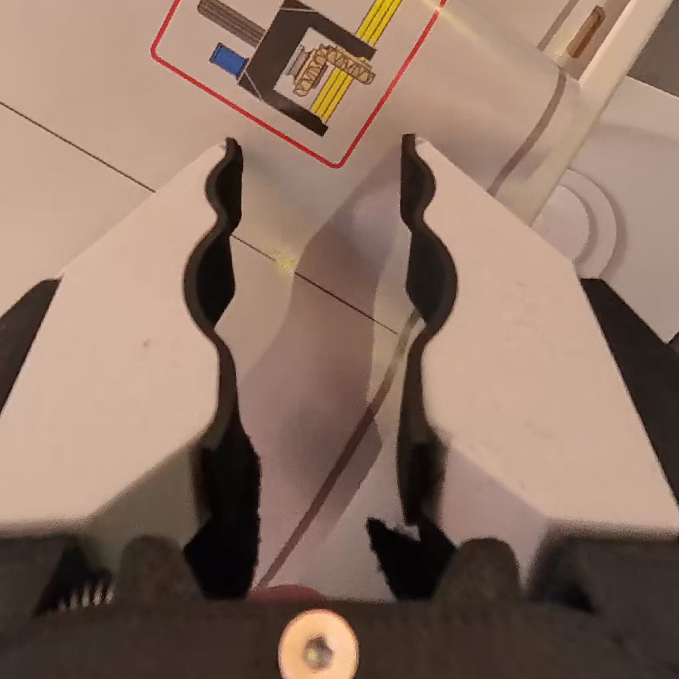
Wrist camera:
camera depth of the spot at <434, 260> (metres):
0.099
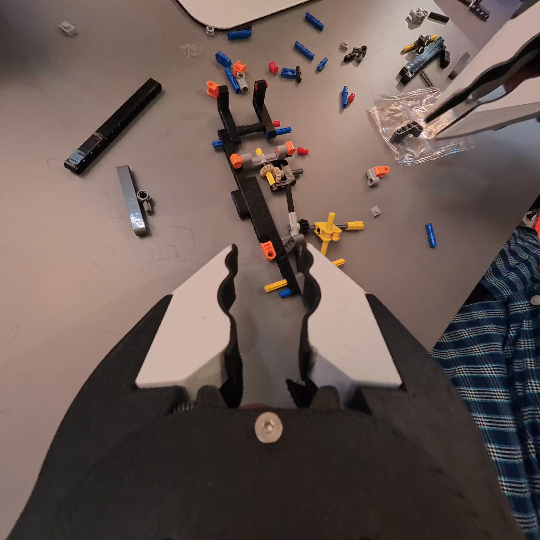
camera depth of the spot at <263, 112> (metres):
0.200
